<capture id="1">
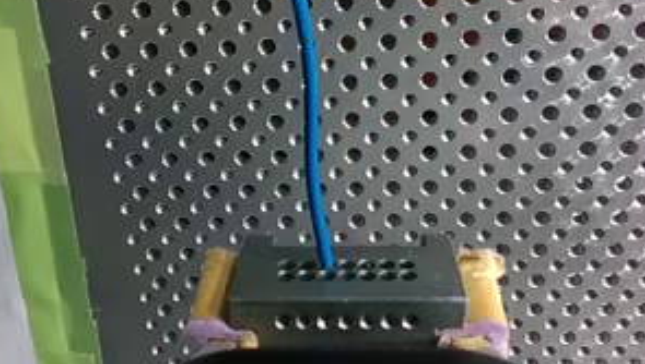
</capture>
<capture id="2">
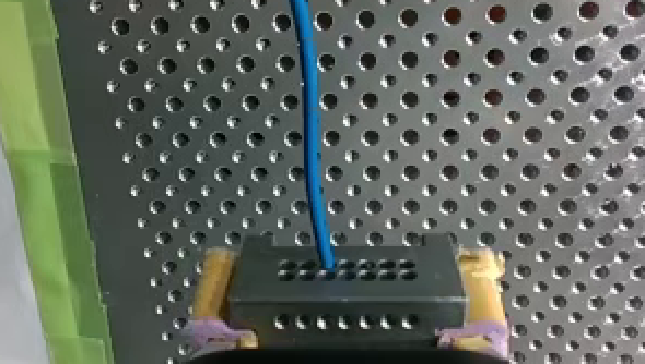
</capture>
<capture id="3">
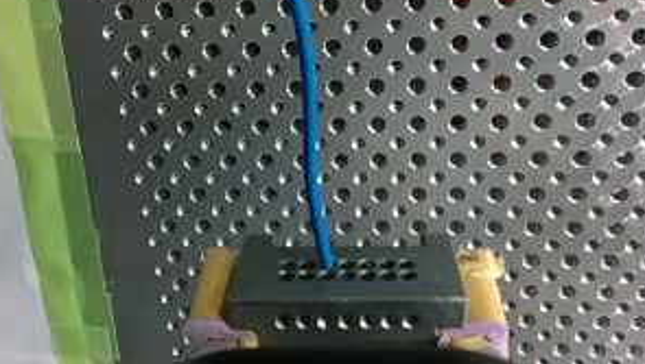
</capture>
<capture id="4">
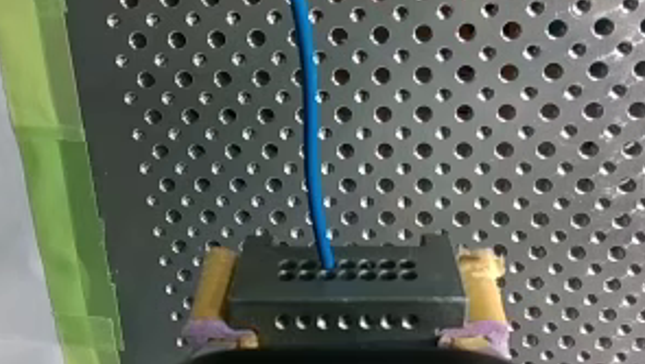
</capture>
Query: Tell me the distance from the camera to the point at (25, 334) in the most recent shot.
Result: about 16.7 inches
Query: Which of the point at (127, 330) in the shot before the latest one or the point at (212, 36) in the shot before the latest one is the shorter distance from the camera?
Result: the point at (212, 36) in the shot before the latest one
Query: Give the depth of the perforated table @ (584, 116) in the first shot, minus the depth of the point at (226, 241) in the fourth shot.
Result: -2.0 inches
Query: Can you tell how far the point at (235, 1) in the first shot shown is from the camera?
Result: about 12.3 inches
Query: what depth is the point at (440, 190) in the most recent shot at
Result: about 13.5 inches
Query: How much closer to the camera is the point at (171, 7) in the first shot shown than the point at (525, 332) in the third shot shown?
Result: 2.2 inches
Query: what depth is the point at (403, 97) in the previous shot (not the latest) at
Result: about 12.6 inches
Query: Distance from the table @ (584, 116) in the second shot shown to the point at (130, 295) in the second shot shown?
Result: about 10.7 inches
